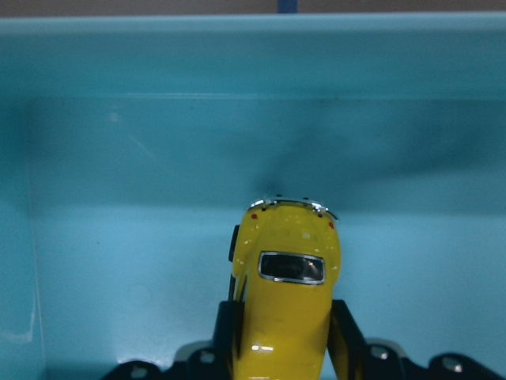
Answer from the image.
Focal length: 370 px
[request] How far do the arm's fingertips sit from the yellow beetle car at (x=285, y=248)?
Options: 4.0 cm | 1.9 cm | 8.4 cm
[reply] 4.0 cm
